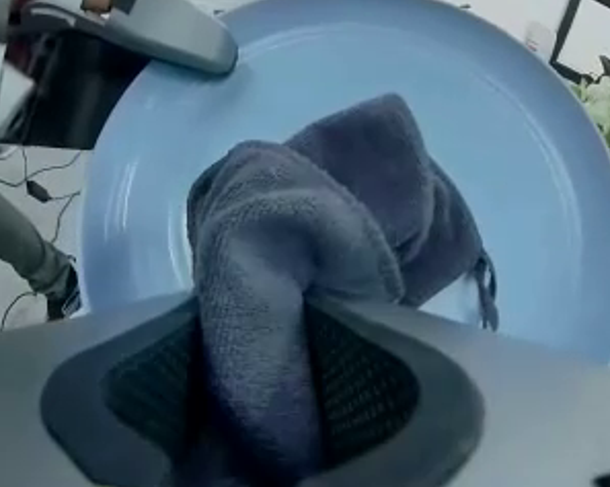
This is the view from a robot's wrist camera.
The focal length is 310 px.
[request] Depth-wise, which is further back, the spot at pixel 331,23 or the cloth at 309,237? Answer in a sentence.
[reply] Comparing the spot at pixel 331,23 with the cloth at 309,237, the object at greater depth is the spot at pixel 331,23.
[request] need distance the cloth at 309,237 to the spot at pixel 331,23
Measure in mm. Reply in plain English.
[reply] Straight-line distance, the cloth at 309,237 to the spot at pixel 331,23: 138 mm.
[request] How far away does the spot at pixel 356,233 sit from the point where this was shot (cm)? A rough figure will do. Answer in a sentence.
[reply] The spot at pixel 356,233 is at a depth of 10 cm.
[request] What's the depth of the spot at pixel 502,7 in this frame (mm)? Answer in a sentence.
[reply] Relative to the camera, the spot at pixel 502,7 sits at a depth of 2123 mm.
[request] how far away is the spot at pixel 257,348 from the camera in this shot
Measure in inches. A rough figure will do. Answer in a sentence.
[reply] From where the picture was taken, the spot at pixel 257,348 is about 4 in away.
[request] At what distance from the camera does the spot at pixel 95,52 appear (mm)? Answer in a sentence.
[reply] In camera coordinates, the spot at pixel 95,52 has a depth of 109 mm.
